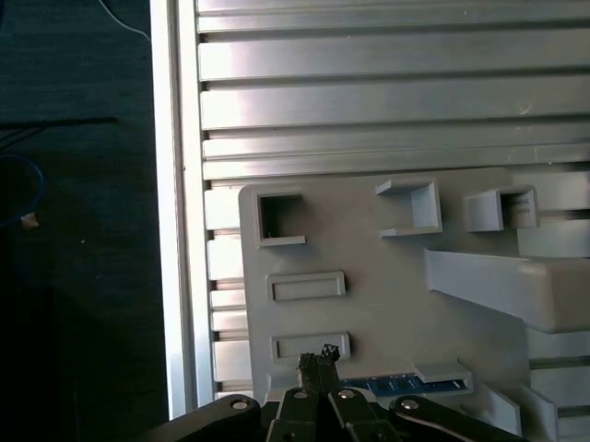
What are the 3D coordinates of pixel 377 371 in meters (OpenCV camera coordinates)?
(0.065, 0.113, 0.281)

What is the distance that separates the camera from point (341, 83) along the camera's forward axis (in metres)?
0.29

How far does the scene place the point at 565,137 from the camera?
29.7 centimetres

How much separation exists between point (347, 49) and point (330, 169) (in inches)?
3.96

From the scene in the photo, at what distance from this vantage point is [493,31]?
29.8 cm

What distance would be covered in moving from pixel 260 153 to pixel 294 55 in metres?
0.09

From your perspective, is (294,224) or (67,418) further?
(67,418)

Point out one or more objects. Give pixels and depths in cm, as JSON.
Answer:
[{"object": "grey fixture", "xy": [369, 305], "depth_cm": 28.2}]

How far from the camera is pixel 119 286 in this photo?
1108mm

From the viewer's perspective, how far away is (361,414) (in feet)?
0.34

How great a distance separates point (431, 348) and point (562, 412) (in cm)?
12.4

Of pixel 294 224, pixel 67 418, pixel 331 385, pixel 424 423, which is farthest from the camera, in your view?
pixel 67 418

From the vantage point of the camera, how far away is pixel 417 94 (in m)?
0.30

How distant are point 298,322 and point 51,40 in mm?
1332

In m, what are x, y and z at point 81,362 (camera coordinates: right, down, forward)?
(-0.646, 0.416, 1.101)

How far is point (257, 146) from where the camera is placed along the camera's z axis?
0.29 meters

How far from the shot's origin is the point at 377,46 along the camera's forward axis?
0.972 feet

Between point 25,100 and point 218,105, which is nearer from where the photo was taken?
point 218,105
